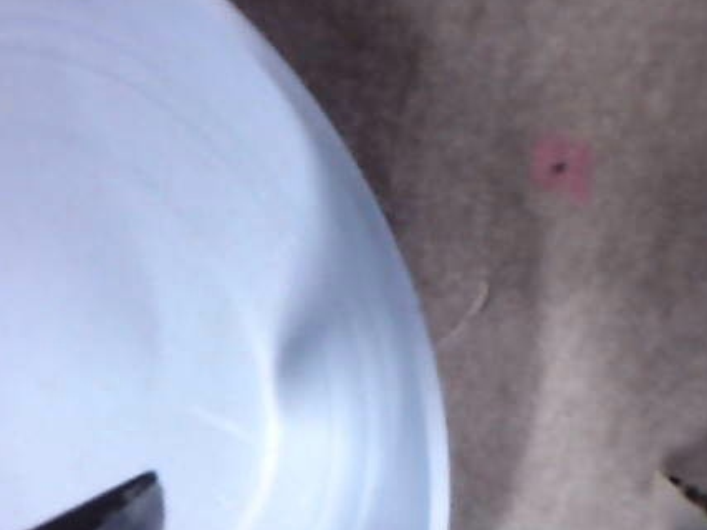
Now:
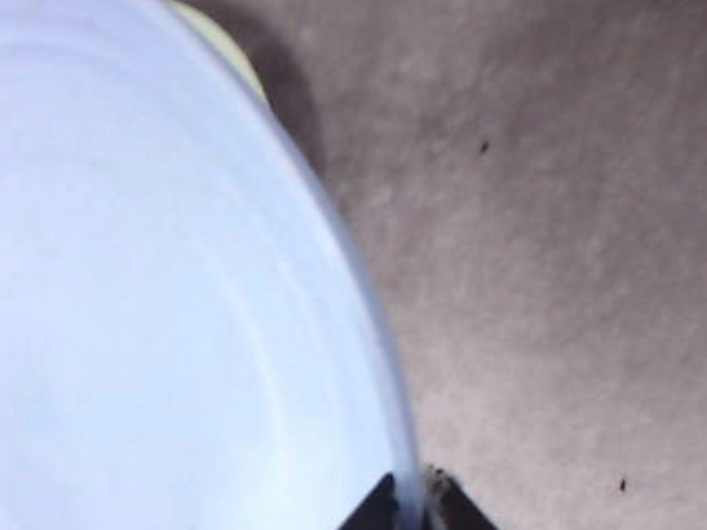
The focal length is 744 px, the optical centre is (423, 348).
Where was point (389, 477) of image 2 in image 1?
on the gripper
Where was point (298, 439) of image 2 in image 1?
out of view
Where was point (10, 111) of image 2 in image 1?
out of view
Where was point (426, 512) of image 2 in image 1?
on the gripper
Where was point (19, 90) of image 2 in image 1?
out of view
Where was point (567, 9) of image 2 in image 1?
out of view
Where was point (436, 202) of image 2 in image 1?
out of view
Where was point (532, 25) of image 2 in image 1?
out of view
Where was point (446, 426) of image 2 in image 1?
out of view
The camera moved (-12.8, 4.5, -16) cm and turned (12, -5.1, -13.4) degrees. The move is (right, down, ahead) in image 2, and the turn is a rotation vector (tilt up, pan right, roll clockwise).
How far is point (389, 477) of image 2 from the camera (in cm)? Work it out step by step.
Same point in image 1: it moves with the camera, so can't triangulate
Estimated depth ≈ 12.6 cm
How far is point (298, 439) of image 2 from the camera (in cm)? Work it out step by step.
Same point in image 1: out of view, so can't triangulate
Estimated depth ≈ 17.1 cm
